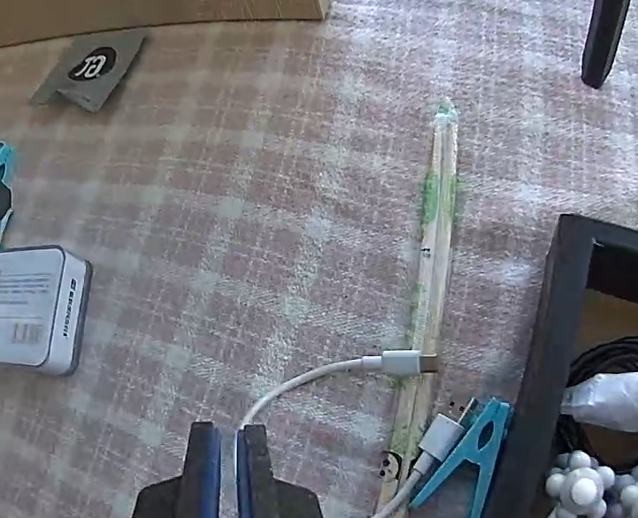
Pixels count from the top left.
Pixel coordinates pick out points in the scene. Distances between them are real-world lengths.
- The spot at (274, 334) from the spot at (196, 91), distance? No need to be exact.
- 159 mm.
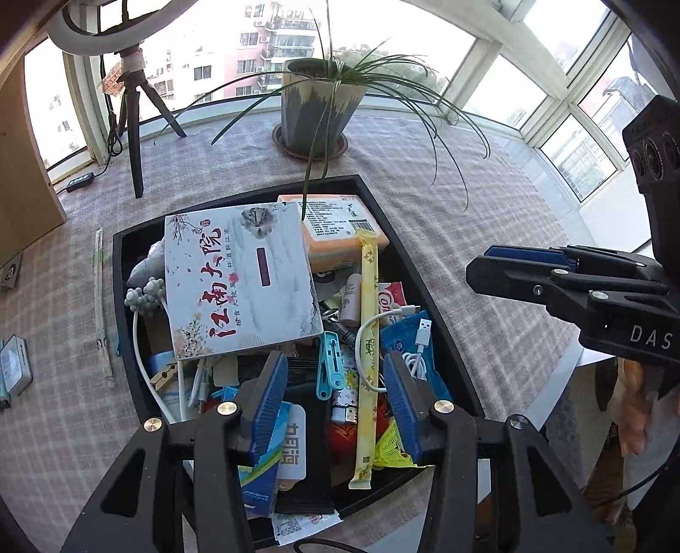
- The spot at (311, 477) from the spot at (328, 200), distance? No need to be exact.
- 287 mm.
